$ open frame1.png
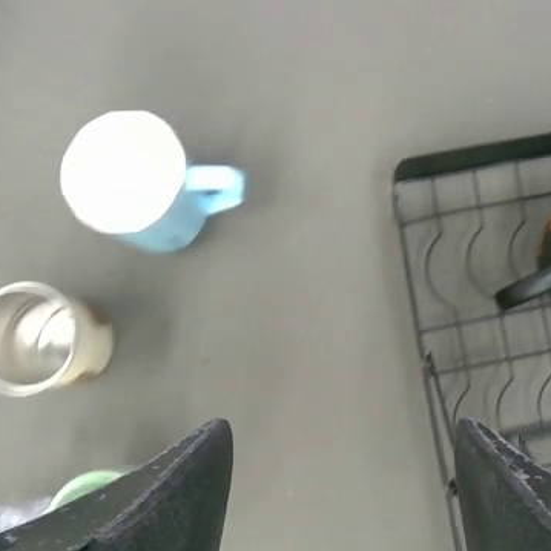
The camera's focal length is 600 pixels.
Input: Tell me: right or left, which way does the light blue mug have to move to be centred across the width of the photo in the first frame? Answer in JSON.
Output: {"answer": "right"}
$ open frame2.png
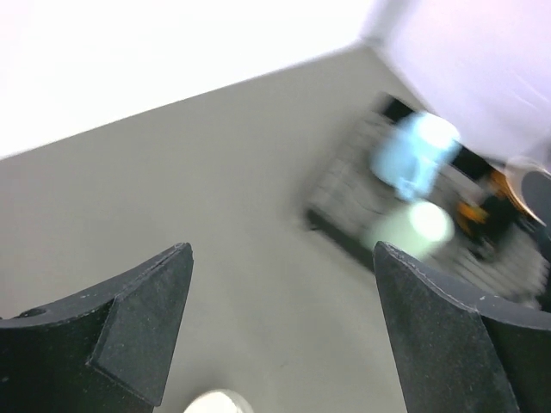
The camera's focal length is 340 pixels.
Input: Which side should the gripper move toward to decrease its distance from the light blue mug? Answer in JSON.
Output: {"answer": "right"}
